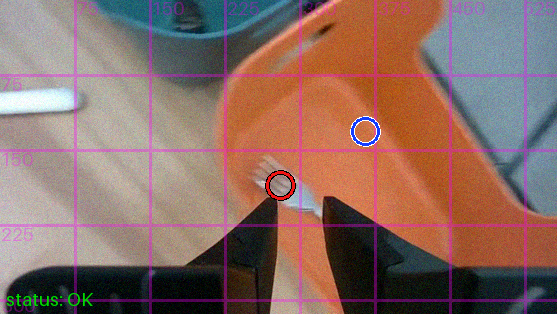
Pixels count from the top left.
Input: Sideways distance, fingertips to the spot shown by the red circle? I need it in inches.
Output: With respect to the gripper tips, the lateral displacement of the spot shown by the red circle is 0.3 inches left.
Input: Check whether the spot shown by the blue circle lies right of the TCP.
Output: Yes.
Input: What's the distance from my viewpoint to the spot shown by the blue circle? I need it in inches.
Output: The depth at the spot shown by the blue circle is 11.1 inches.
